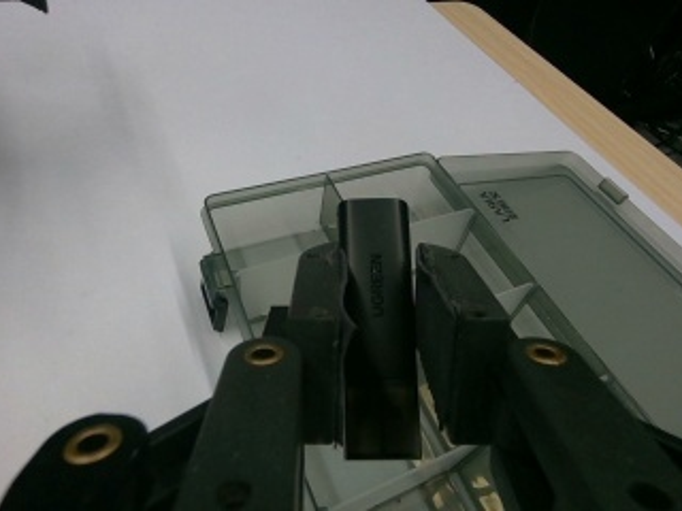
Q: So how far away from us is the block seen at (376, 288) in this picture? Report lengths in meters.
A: 0.093 meters
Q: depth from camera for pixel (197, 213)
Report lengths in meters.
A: 0.268 meters
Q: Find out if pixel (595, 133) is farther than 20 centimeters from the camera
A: yes
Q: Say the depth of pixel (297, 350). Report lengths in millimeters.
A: 70 millimeters
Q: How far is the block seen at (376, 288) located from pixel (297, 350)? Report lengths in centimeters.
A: 2.7 centimeters
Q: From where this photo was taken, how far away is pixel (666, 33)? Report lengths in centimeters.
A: 140.8 centimeters
